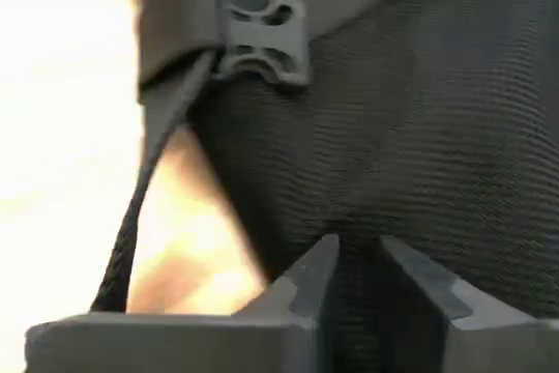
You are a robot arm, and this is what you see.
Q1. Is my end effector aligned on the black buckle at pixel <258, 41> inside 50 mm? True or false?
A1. False.

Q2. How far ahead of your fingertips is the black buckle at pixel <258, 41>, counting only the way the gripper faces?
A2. Approx. 3.6 cm.

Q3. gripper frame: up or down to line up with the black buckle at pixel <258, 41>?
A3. Up.

